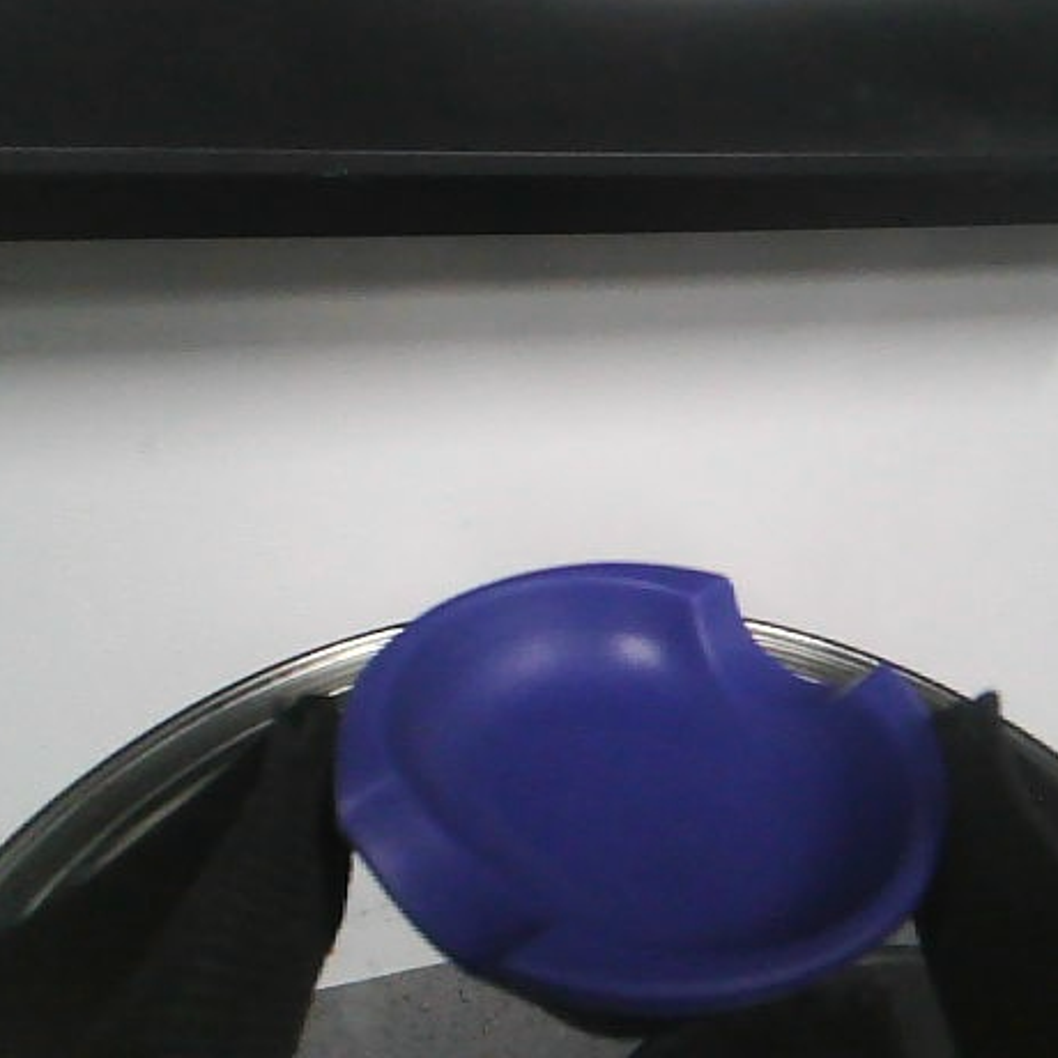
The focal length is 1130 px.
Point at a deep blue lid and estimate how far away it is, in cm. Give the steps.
Pixel: (624, 815)
Edges: (339, 791), (941, 791)
Size in the image = 941 − 339 = 602 px
Physical size ≈ 5.5 cm
Depth = focal length × physical size / size in the image = 1130 × 5.5 / 602 = 10.3 cm
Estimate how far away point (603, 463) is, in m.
0.416
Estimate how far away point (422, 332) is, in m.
0.381
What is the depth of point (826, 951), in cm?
9.2
